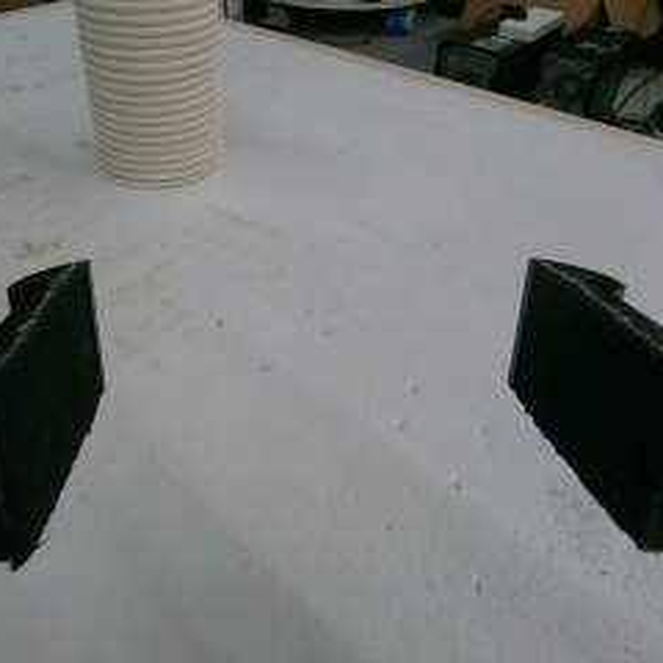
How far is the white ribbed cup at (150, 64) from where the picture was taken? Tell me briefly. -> Its depth is about 29.0 cm.
